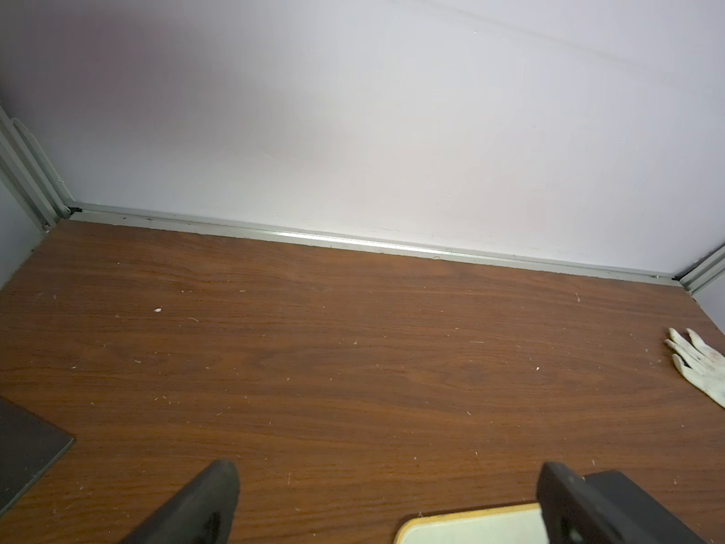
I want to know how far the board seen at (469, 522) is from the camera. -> The image puts the board seen at (469, 522) at a depth of 263mm.
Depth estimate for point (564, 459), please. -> Relative to the camera, point (564, 459) sits at a depth of 311mm.
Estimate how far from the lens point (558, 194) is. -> In this image, the depth of point (558, 194) is roughly 469mm.
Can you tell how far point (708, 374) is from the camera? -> The camera is separated from point (708, 374) by 411mm.
